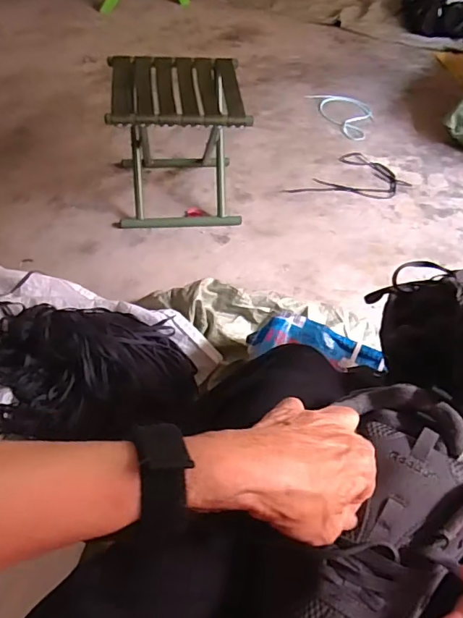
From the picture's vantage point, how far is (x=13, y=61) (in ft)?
5.647

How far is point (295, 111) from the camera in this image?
1598mm

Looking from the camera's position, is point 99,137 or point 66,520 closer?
point 66,520

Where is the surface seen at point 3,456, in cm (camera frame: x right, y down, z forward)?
(-9.4, 6.1, 19.7)

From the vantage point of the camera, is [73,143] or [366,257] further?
[73,143]

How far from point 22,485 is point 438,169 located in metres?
1.555

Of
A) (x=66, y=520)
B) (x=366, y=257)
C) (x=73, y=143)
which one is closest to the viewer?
(x=66, y=520)

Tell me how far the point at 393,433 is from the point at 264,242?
0.908 metres

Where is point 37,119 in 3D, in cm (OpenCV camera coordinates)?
(-60.7, -59.1, 149.0)

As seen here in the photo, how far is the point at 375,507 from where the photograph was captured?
0.320 m

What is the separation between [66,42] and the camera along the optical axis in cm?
180.4

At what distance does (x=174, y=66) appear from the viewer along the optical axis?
44.48 inches

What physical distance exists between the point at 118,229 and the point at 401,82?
1303 millimetres

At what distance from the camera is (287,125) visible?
1534 millimetres

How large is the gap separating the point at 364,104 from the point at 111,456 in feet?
5.784

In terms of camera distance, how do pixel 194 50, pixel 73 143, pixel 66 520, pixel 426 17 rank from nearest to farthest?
1. pixel 66 520
2. pixel 73 143
3. pixel 194 50
4. pixel 426 17

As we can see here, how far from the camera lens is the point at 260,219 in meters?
1.274

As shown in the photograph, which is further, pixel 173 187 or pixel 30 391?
pixel 173 187

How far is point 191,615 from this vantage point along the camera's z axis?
331 millimetres

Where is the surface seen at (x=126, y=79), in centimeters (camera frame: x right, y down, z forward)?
(-23.9, -52.5, 109.1)

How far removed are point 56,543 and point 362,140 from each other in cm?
155.4

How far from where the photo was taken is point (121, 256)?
1169mm

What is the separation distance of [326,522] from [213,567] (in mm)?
139
